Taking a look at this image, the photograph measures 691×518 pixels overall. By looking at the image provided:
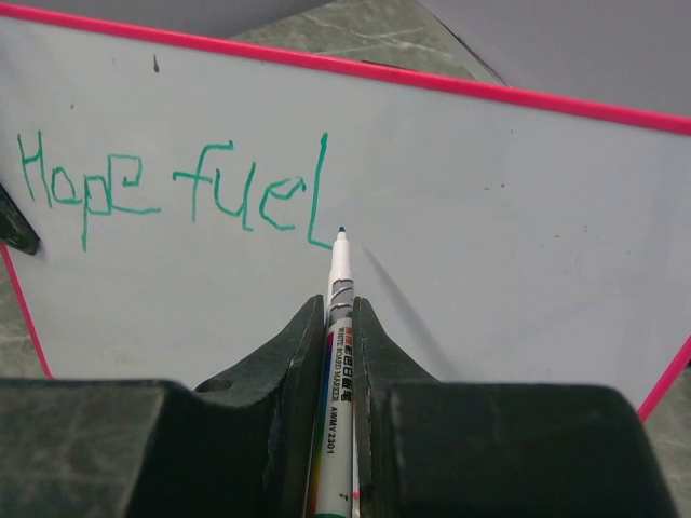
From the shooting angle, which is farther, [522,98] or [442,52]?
[442,52]

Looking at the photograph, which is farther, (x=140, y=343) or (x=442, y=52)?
(x=442, y=52)

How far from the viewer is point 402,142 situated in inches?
7.80

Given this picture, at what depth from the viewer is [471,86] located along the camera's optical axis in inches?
7.05

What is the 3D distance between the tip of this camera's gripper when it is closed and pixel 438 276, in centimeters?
8.7

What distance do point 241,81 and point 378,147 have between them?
7.4cm

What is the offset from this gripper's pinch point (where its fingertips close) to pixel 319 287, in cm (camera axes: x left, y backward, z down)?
(1.4, -9.2, -0.1)

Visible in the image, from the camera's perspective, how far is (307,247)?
23.2cm

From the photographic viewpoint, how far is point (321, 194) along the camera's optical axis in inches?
8.58

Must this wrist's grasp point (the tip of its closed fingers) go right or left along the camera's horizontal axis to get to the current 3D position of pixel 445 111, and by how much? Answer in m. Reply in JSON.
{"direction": "right", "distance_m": 0.046}

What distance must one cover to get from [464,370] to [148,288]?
20.3 centimetres

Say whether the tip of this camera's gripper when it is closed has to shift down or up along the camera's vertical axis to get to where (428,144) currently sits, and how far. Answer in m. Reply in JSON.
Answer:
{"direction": "up", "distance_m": 0.070}

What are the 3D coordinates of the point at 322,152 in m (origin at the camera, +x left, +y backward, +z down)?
(0.015, -0.209, -0.051)

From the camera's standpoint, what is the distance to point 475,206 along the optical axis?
20.1 centimetres

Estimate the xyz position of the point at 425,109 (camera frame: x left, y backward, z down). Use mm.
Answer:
(-33, -190, -66)

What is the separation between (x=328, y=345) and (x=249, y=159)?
128 millimetres

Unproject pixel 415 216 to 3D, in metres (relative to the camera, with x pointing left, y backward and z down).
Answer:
(-0.030, -0.210, -0.020)

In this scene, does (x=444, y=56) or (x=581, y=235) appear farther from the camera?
(x=444, y=56)

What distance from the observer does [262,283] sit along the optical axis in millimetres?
249

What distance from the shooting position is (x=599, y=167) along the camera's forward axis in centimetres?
18.1

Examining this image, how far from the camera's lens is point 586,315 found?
8.26 inches

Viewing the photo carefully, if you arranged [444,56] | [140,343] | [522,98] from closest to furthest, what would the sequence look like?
[522,98]
[140,343]
[444,56]

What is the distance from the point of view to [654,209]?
18.2 centimetres

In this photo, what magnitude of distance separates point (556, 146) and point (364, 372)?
14.7 centimetres

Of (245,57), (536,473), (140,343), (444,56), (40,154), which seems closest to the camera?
(536,473)

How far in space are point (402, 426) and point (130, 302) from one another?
0.293 metres

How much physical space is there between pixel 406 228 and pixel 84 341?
25.7 centimetres
